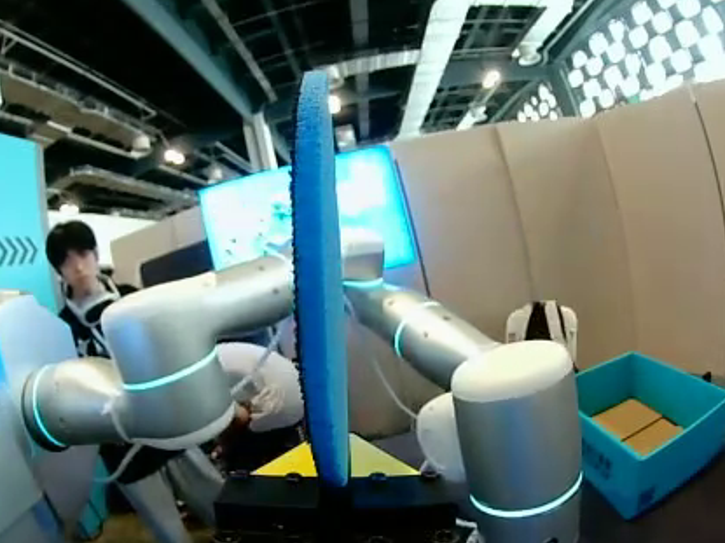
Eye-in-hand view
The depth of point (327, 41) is 14.6 feet.
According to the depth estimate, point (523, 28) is 13.9 feet from the camera.
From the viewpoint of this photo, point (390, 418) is 7.2 feet away.
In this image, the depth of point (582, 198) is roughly 6.6 feet.
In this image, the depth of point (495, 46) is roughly 15.9 feet.
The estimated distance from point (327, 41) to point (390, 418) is 15.8 feet.
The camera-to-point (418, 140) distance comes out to 6.8 feet.
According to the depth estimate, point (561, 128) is 6.5 feet from the camera.
